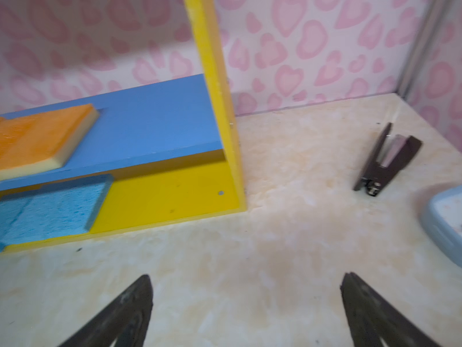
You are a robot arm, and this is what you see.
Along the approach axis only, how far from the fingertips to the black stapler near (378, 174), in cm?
20.9
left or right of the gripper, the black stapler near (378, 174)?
right
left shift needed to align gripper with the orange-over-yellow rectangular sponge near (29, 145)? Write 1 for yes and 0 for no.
1
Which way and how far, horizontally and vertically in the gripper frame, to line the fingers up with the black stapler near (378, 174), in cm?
21.0 right, 4.9 down
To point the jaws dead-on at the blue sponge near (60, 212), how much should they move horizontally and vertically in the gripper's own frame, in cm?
33.4 left, 12.9 down
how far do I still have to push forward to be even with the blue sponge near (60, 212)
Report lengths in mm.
227
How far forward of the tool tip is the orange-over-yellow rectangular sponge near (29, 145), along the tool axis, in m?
0.172
